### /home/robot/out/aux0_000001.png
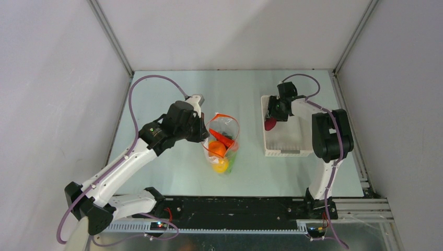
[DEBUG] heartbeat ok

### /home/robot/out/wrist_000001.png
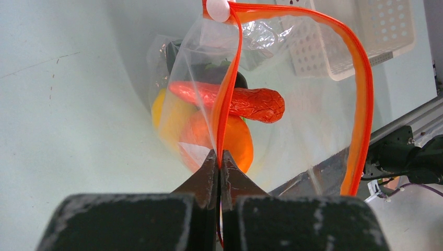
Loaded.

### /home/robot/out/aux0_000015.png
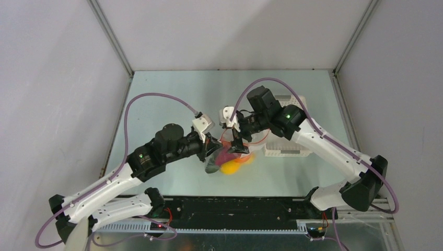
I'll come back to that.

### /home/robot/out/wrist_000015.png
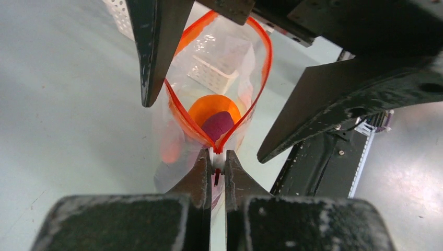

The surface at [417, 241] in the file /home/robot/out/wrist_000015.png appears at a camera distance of 40.6 centimeters.
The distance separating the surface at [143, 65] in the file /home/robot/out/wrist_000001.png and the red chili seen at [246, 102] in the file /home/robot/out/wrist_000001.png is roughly 17.2 centimeters.
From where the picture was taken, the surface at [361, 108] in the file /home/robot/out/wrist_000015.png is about 10.2 centimeters away.
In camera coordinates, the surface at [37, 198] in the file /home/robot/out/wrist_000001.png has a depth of 28.4 centimeters.
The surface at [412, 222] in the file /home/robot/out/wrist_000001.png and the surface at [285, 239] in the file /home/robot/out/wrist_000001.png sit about 73.4 centimeters from each other.
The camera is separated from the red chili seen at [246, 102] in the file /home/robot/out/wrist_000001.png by 22.8 centimeters.
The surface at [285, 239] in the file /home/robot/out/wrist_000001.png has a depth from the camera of 3.0 centimeters.
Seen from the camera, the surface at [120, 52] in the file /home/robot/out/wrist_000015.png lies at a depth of 46.5 centimeters.
